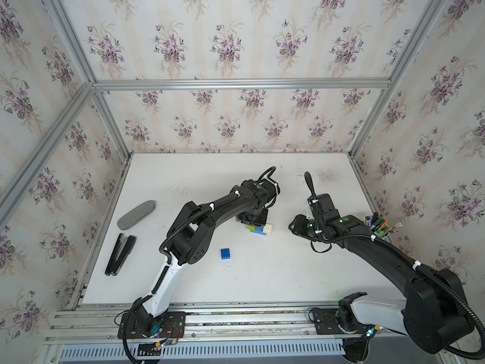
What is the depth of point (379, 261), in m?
0.512
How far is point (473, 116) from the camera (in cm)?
67.6
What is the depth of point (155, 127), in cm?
113.9
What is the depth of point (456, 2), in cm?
71.8
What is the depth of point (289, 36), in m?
0.870
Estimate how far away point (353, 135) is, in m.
1.196
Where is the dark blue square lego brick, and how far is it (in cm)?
(225, 252), 87.7 cm
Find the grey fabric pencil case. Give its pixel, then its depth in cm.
(132, 216), 94.6 cm
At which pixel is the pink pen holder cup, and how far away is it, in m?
(379, 227), 0.848 m
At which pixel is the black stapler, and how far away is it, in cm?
(125, 245), 88.0 cm
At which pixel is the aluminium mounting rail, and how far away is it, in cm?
(203, 318), 76.5 cm
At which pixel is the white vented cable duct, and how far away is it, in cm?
(105, 353), 69.7 cm
